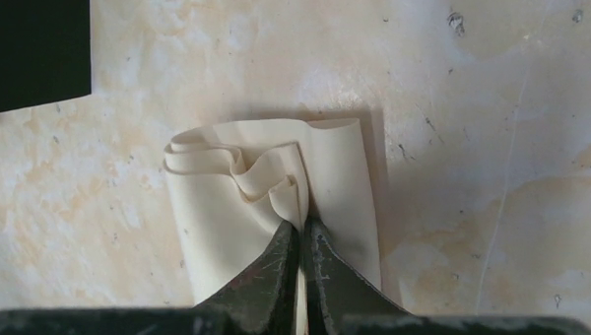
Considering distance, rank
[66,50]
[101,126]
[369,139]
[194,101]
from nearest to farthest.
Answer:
[369,139]
[194,101]
[66,50]
[101,126]

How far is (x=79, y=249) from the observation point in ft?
0.957

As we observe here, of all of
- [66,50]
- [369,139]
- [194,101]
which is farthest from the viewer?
[66,50]

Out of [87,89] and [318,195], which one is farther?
[87,89]

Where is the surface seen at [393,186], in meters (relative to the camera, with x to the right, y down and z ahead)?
(0.030, 0.006, 0.127)

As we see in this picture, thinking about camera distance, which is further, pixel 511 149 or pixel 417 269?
pixel 417 269

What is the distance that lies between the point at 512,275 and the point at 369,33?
0.253 feet

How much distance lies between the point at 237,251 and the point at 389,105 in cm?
7.8

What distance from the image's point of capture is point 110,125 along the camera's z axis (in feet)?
0.708

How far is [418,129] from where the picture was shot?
11.7 centimetres

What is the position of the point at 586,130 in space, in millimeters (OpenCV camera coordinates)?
(65, -8, 92)

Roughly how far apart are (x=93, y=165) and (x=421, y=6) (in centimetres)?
20.1

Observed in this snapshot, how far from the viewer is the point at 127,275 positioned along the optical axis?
0.260 meters

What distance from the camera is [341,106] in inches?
5.11

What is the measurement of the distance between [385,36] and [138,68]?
117mm

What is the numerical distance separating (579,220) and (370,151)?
57 mm

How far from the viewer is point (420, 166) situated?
0.393ft

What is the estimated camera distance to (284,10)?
0.131 m

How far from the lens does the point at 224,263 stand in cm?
16.0

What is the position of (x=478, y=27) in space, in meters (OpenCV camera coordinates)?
(0.044, -0.033, 0.099)

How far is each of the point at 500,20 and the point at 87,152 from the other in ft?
0.719

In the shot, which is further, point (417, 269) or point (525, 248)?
point (417, 269)

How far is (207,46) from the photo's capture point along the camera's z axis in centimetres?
15.7
